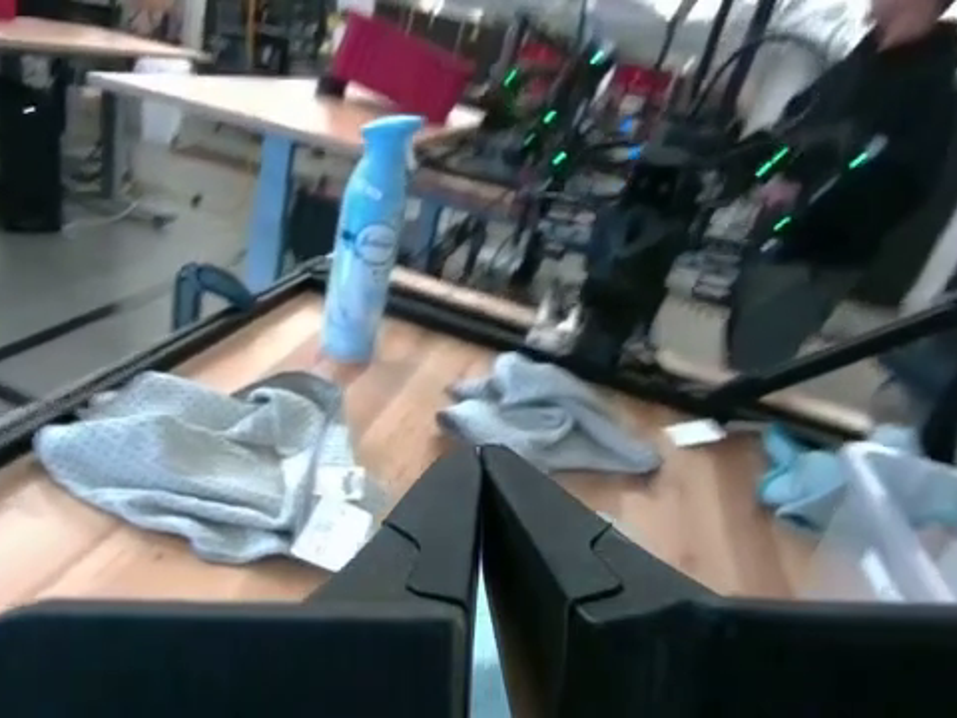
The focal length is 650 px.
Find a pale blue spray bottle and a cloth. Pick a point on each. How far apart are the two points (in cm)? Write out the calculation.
Pale blue spray bottle: at (369, 226), depth ≈ 60.6 cm
Cloth: at (529, 407), depth ≈ 57.9 cm
Gap across the image ≈ 22.2 cm
Depth gap = 60.6 − 57.9 = 2.7 cm
Distance = √(gap across the image² + depth gap²) = √(22.2² + 2.7²) = 22.4 cm
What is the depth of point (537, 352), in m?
0.767
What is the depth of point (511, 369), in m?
0.590
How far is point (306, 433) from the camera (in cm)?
49.2
